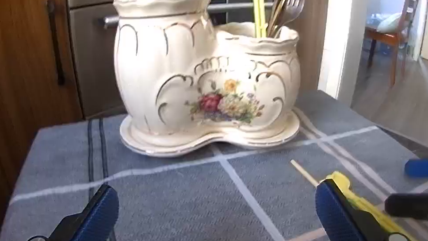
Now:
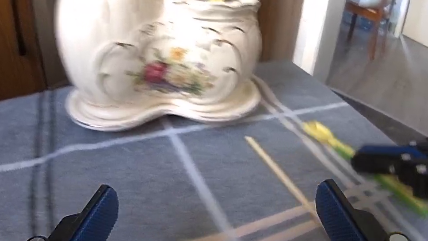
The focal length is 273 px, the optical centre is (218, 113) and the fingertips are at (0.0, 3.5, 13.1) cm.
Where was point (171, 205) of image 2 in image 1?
[228, 222]
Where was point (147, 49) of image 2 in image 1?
[204, 81]
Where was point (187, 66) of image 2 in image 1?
[240, 96]
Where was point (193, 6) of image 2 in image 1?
[244, 42]
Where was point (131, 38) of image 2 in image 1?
[191, 71]
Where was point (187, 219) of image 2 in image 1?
[243, 234]
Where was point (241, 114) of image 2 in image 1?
[285, 139]
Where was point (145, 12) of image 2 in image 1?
[201, 47]
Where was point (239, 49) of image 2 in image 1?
[284, 81]
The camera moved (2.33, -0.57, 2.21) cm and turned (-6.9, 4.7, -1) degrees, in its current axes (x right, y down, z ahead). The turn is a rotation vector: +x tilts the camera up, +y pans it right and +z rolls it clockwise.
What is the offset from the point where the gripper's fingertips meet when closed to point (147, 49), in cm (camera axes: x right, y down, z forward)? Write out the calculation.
Same point in image 1: (204, 81)
Lens distortion: small
Corrected for the turn = (204, 81) rotated by (6.9, -4.7, 1) degrees = (182, 46)
Parallax in x = 182 - 147 = 35 px
Pixels from centre = 182 - 218 = -36 px
Depth = (focal length * move right - pixels from centre * move ahead) / parallax = (273 * 2.33 - (-36) * 2.21) / 35 = (636.09 - (-79.56)) / 35 = 715.65 / 35 = 20.4 cm
Right of the camera ≈ -5.5 cm
Down from the camera ≈ -4.9 cm
From the fingertips = (right, down, depth) - fingertips = (-5.5, -4.9, 20.4) - (0.0, 3.5, 13.1) = (-5.5, -8.4, 7.3) cm
Would closing now pinch that exact spot? no
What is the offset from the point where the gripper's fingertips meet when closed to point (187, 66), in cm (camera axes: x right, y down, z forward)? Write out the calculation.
Same point in image 1: (240, 96)
Lens distortion: small
Corrected for the turn = (240, 96) rotated by (6.9, -4.7, 1) degrees = (218, 63)
Parallax in x = 218 - 187 = 31 px
Pixels from centre = 218 - 218 = 0 px
Depth = (focal length * move right - pixels from centre * move ahead) / parallax = (273 * 2.33 - 0 * 2.21) / 31 = (636.09 - 0) / 31 = 636.09 / 31 = 20.5 cm
Right of the camera = (x - centre x) * depth / focal length = (187 - 218) * 20.5 / 273 = -2.3 cm
Down from the camera = (y - centre y) * depth / focal length = (66 - 113) * 20.5 / 273 = -3.5 cm
From the fingertips = (right, down, depth) - fingertips = (-2.3, -3.5, 20.5) - (0.0, 3.5, 13.1) = (-2.3, -7.0, 7.4) cm
Would closing now pinch that exact spot? no
